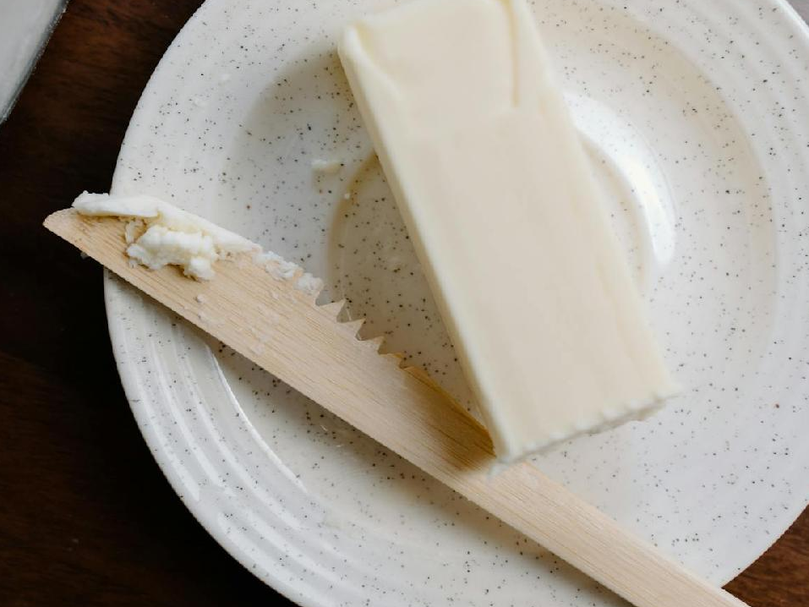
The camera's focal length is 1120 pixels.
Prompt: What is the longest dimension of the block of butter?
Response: 3.4 inches.

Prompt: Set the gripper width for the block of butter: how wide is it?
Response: 1.4 inches.

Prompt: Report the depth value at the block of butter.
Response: 8.4 inches.

